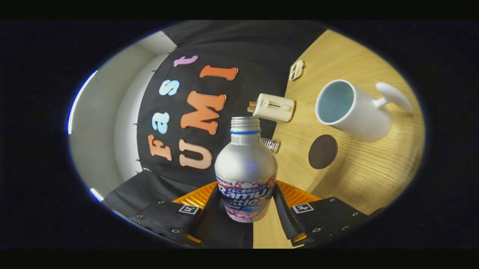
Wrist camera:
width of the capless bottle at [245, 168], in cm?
5.8 centimeters
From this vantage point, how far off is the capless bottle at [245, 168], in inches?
3.9 inches
